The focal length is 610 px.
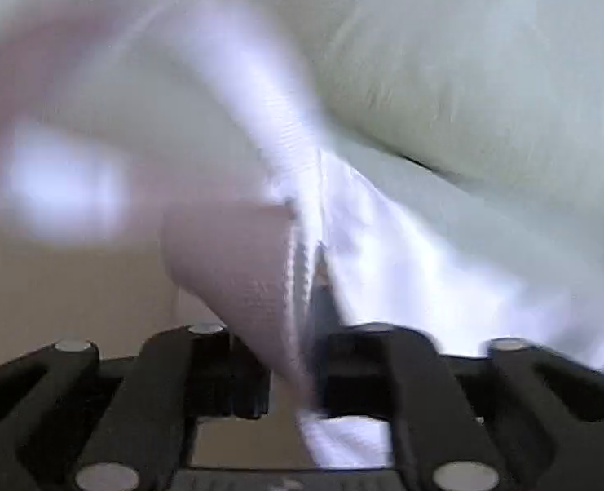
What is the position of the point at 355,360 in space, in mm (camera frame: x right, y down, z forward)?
(9, 20, 104)

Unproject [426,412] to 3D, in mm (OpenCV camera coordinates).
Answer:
(16, 22, 78)

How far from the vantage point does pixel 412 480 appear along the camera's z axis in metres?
0.065

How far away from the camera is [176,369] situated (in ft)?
0.301

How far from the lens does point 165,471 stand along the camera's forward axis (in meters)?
0.066

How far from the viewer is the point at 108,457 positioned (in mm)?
67

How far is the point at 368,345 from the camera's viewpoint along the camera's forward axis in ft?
0.348

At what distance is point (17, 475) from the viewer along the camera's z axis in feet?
0.200

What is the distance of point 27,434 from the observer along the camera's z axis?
0.225 feet

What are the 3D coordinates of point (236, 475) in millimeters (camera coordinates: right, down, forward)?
(-7, 26, 66)

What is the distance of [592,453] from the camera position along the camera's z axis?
0.213 feet

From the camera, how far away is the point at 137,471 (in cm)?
6.5
